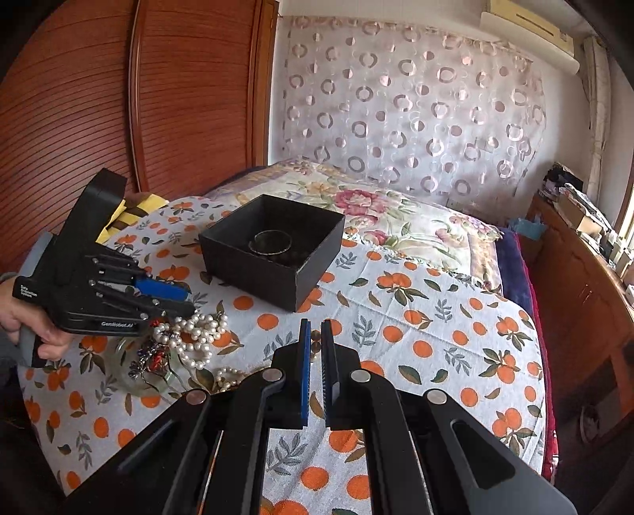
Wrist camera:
please estimate depth for the spot at column 261, row 186
105.7cm
does the spot at column 217, row 342 sit further than 40cm away from the lens
no
Under 100cm from the camera, the spot at column 473, row 214?
no
I want to know how far the spot at column 269, row 174 is from the camera.
120.4cm
